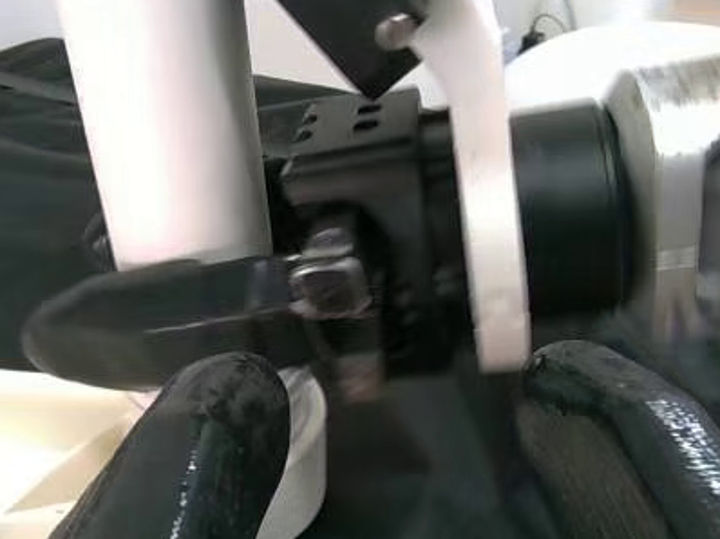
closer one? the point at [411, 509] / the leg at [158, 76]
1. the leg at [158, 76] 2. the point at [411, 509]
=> 1
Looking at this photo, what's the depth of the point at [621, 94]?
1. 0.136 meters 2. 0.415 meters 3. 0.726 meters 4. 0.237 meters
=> 1
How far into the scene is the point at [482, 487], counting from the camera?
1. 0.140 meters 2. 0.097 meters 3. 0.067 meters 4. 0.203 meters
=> 4
